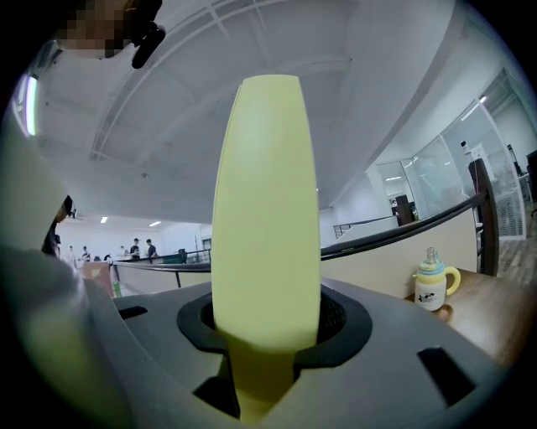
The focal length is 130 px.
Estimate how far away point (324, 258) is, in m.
0.445
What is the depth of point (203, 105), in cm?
173.2
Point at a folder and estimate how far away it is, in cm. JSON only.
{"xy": [267, 225], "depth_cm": 6.3}
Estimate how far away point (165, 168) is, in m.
2.686
